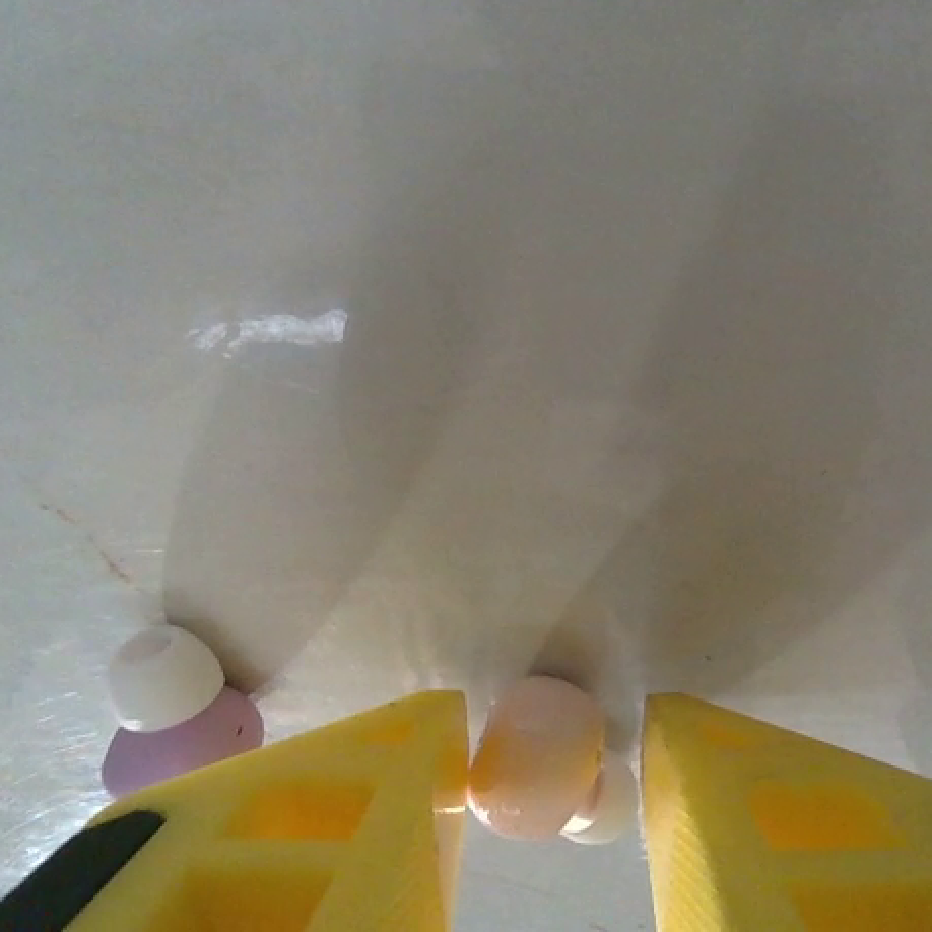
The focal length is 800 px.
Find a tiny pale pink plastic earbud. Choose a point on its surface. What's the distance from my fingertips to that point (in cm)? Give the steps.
Where the fingertips would meet: pixel (555, 730), depth ≈ 9.4 cm
Tiny pale pink plastic earbud: pixel (545, 780), depth ≈ 8.6 cm
Forward = object depth − fingertip depth = 8.6 − 9.4 = -0.8 cm
Right of the fingertips ≈ -0.1 cm
Down from the fingertips ≈ 0.3 cm
Straight-line distance = √(forward² + right² + down²) = √((-0.8)² + (-0.1)² + 0.3²) = 0.9 cm
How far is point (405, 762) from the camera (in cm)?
7.3
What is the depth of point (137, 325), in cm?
7.1
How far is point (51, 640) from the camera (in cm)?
10.1
